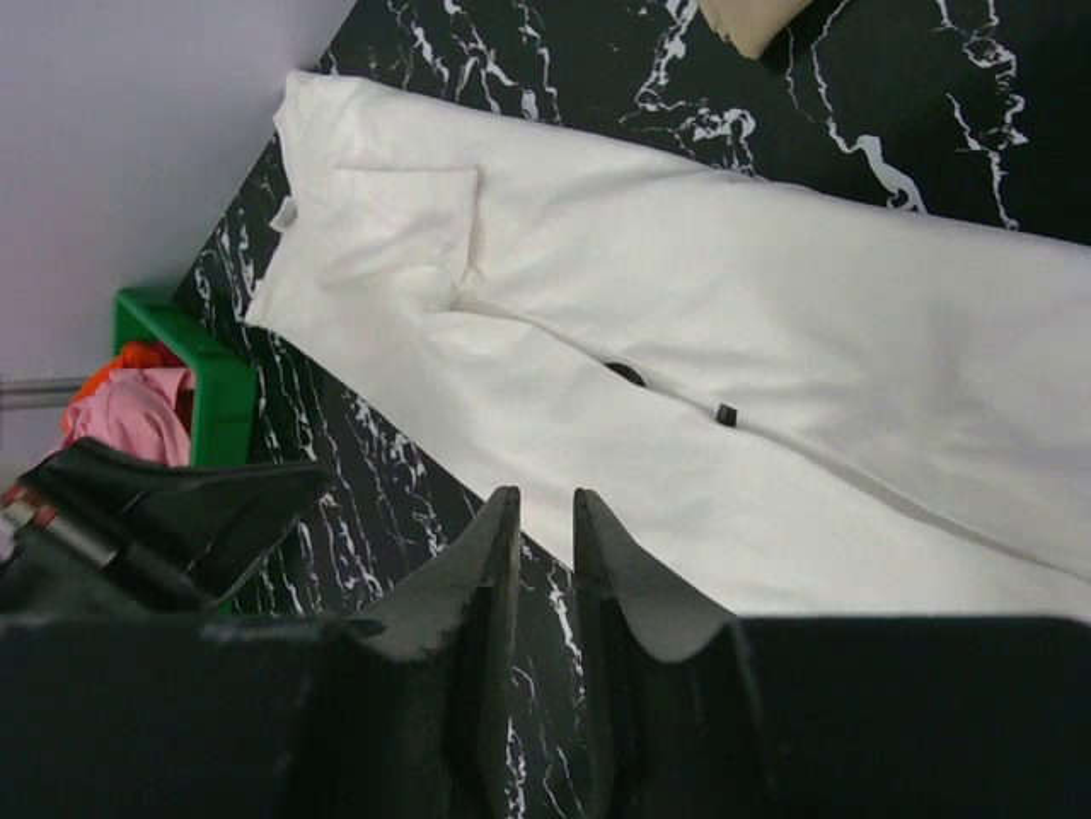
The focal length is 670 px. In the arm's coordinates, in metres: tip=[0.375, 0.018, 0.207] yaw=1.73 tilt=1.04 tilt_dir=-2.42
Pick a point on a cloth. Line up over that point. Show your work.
Cloth: at (899, 357)
Spot straight below the gripper: (845, 443)
Error right in the image ≈ 0.022 m
Error up in the image ≈ 0.036 m
Image right, in the arm's axes = (cos(yaw), sin(yaw)) = (cos(1.73), sin(1.73)) = (-0.159, 0.987)
Image up, in the arm's axes = (-sin(yaw), cos(yaw)) = (-0.987, -0.159)
Move = error right * image right + error up * image up = 0.022 * (-0.159, 0.987) + 0.036 * (-0.987, -0.159) = (-0.039, 0.016) m
Target = tip + move = (0.375, 0.018) + (-0.039, 0.016) = (0.336, 0.034) m
Distance to move = sqrt((-0.039)^2 + 0.016^2) = 0.042 m
Lined up to begin with (within 0.02 m)? 0.042 >= 0.02, so no
